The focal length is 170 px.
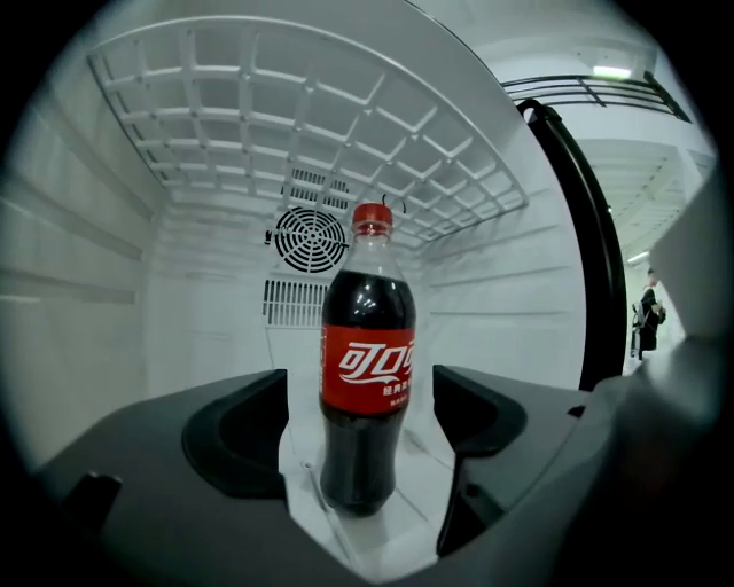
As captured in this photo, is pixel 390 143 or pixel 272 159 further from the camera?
pixel 390 143

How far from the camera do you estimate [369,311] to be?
0.09m

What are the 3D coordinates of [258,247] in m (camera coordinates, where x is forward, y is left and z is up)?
(0.166, 0.117, 0.047)

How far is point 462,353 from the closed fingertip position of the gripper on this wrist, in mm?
144

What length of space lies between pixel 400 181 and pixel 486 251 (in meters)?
0.17

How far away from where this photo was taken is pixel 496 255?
16.9 cm

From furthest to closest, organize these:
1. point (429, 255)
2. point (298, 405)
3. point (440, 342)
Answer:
point (429, 255)
point (440, 342)
point (298, 405)

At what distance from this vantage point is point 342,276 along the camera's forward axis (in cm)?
10.2

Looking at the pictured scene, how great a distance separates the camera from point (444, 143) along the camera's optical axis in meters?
0.17

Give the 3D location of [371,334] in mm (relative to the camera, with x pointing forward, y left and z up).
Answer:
(85, -2, -22)

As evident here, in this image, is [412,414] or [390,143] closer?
[390,143]

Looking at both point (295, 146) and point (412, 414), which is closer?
point (295, 146)

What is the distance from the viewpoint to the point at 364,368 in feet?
0.27

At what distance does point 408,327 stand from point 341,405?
58 mm

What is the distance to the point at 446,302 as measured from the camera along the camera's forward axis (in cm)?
22.5

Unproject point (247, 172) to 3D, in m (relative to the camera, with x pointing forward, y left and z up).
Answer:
(0.114, 0.103, 0.102)

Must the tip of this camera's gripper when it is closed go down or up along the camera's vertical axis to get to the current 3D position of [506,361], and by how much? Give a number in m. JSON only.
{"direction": "down", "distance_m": 0.023}

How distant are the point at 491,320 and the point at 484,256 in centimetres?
7.6

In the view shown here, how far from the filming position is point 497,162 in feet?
0.32

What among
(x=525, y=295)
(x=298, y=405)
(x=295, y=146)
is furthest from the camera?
(x=298, y=405)

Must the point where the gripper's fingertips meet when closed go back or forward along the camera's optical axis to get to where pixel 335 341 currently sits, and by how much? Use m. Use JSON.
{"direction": "back", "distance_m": 0.020}

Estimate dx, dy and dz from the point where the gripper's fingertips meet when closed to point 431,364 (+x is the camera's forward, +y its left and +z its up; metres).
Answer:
(0.123, -0.087, -0.054)

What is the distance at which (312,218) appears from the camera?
0.597 feet

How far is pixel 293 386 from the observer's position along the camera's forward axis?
0.551ft

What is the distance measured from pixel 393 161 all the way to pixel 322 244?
4.44 inches

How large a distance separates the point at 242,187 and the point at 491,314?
297mm

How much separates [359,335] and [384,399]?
0.124ft
